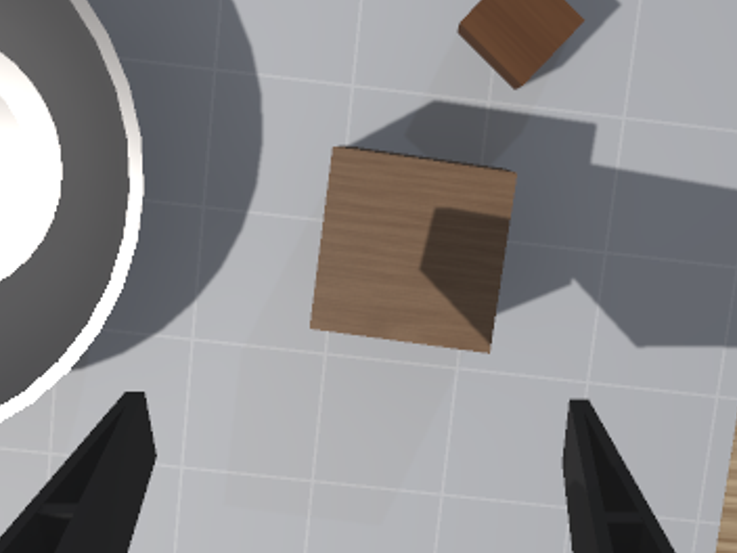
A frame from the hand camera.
Give me the depth of the block located at (518, 24). Report lengths in millimetres. Just the number.
Answer:
230
which is deeper the cube located at (413, 248) or the spot at (539, 181)
Answer:
spot at (539, 181)
dist the spot at (250, 36) to the spot at (539, 181) in millimetres? Just the number.
Answer:
82
Tell me how far into the scene the spot at (235, 107) sits, measured from the camera. Report lengths in millimetres. Just the number.
Answer:
258
Give the depth of the spot at (336, 384) relative to the camera. Report lengths in millimetres. Just the number.
Answer:
266
